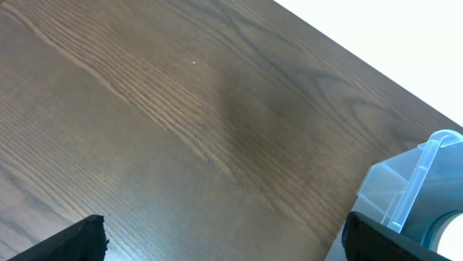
Input: In this image, how far are the gripper's fingertips from the container at (411, 190)?
Output: 29.8 cm
